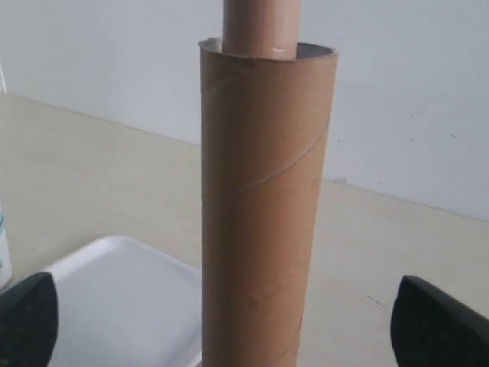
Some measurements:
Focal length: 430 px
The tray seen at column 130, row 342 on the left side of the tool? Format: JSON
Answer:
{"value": true}
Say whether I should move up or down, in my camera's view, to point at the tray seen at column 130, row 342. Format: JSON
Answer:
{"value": "down"}
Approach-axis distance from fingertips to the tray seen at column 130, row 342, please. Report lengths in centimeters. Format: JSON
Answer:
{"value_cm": 19.6}
